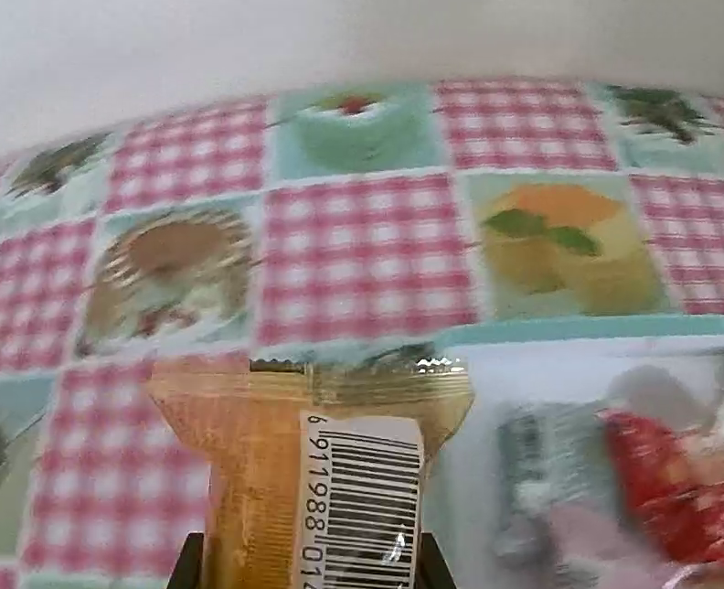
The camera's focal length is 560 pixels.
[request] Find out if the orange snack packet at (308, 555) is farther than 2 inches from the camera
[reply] yes
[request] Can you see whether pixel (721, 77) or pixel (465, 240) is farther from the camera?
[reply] pixel (721, 77)
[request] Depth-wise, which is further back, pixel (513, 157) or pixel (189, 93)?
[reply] pixel (189, 93)
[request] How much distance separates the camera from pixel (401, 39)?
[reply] 16.4 inches
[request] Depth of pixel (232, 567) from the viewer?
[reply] 3.1 inches
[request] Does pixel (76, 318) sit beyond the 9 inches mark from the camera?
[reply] yes
